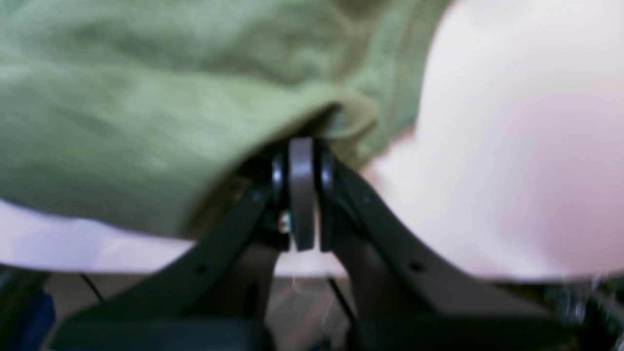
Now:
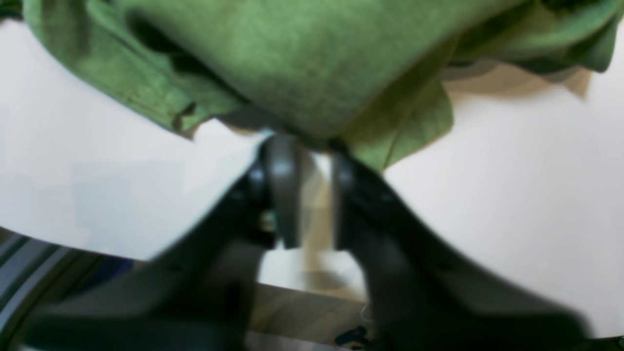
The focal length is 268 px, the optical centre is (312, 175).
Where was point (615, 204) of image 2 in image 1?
[424, 161]
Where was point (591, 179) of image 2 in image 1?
[400, 145]
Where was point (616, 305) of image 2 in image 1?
[456, 238]
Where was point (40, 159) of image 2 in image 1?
out of view
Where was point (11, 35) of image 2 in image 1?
out of view
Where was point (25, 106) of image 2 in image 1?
out of view
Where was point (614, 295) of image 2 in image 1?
[451, 230]
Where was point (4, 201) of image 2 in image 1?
out of view
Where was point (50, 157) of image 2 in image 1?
out of view
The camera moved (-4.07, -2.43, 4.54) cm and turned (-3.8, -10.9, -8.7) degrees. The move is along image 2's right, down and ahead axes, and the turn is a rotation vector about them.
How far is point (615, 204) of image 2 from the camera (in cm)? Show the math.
Match in image 1: (424, 161)
Lens distortion: too large to triangulate
Estimated depth: about 14.7 cm
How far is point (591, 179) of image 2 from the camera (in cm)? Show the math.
Match in image 1: (400, 145)
Lens distortion: small
With the camera's turn undone = (400, 145) rotated by (3.8, 10.9, 8.7) degrees = (467, 143)
Parallax in x = 467 - 591 = -124 px
Pixels from centre = 467 - 312 = 155 px
Depth = (focal length * move right - pixels from centre * move ahead) / parallax = (268 * (-4.07) - 155 * 4.54) / (-124) = (-1090.76 - 703.7) / (-124) = -1794.46 / (-124) = 14.5 cm
